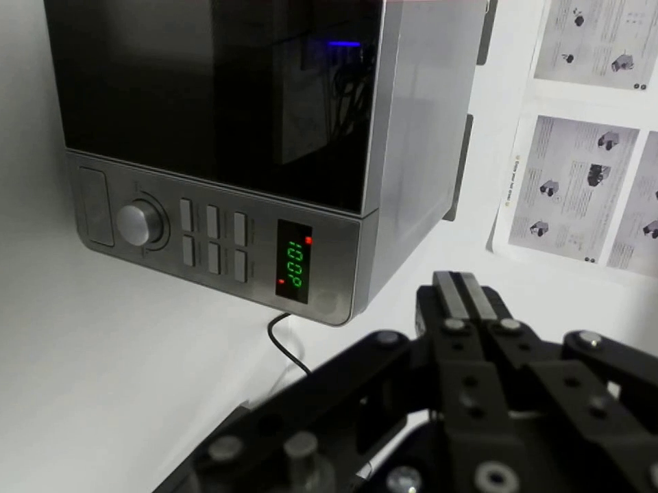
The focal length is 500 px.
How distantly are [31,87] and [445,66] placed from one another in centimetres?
30.5

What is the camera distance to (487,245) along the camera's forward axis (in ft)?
2.203

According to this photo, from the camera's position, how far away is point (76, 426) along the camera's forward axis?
0.510 metres

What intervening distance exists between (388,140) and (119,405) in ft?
1.434

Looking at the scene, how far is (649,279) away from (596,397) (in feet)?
1.955

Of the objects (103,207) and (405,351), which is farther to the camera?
(103,207)

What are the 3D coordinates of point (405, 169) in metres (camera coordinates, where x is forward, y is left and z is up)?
(0.341, -0.053, 0.053)

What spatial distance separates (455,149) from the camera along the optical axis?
1.650ft

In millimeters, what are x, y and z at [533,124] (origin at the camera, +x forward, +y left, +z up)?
(589, -247, 147)

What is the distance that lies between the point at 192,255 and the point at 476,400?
11.78 inches

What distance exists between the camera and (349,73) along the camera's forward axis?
263 millimetres

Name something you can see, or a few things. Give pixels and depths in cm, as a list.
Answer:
- display (293, 261): 32.3 cm
- control panel (262, 254): 33.3 cm
- microwave (227, 163): 31.9 cm

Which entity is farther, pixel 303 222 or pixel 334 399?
pixel 303 222

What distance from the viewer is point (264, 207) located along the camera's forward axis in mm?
317

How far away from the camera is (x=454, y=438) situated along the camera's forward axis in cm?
8.4

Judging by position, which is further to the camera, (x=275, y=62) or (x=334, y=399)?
(x=275, y=62)

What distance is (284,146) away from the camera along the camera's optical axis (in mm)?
295

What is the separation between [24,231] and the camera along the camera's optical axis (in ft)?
1.343
